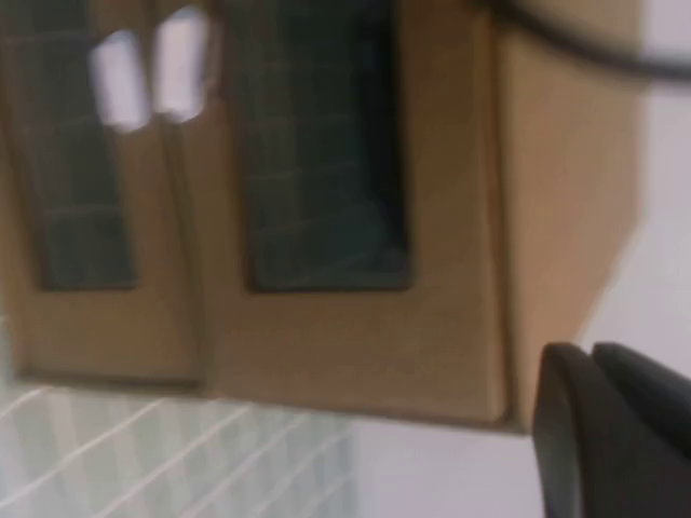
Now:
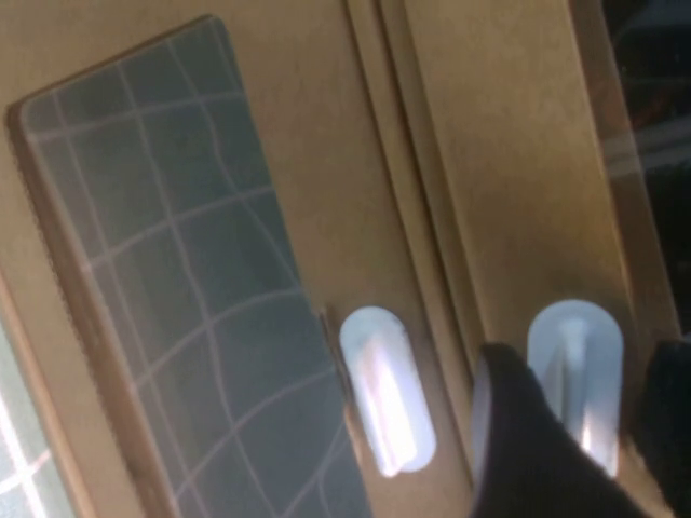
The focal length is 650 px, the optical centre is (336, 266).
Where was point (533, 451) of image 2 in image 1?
on the gripper
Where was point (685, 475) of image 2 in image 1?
on the gripper
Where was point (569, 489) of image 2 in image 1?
on the gripper
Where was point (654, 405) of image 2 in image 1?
on the gripper
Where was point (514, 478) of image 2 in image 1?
on the gripper
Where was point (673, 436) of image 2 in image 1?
on the gripper
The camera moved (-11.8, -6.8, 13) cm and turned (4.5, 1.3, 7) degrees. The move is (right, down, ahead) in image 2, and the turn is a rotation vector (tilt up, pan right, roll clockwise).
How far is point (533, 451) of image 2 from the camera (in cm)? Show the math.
In image 1: it moves with the camera, so can't triangulate
Depth by eye ≈ 7.8 cm
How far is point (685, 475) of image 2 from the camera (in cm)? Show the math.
In image 1: it moves with the camera, so can't triangulate
Depth by eye ≈ 9.8 cm
